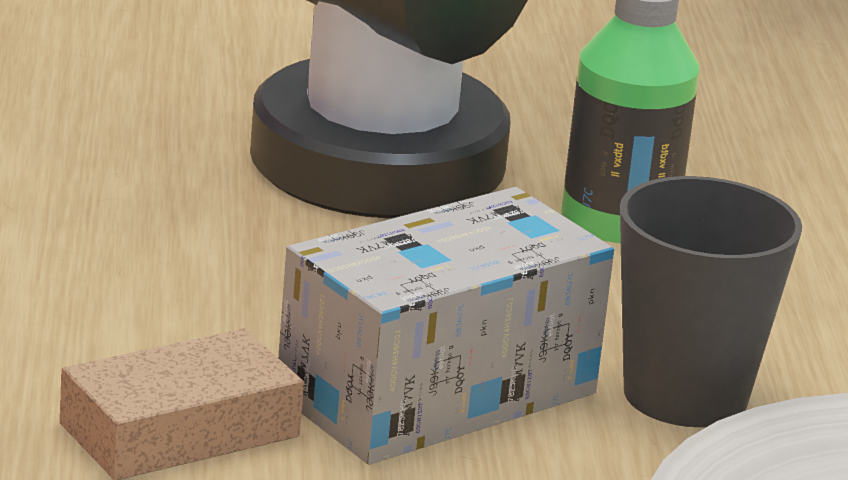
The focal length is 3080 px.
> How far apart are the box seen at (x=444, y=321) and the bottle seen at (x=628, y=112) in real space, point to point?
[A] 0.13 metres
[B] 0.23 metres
B
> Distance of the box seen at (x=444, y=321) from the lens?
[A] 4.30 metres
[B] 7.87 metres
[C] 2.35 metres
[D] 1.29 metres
D
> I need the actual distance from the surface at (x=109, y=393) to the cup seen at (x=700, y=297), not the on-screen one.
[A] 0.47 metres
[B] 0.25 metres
B
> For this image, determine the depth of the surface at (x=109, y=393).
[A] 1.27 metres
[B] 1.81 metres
A
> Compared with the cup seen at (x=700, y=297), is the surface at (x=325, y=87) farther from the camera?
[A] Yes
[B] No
A
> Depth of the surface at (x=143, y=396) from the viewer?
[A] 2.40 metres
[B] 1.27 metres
B
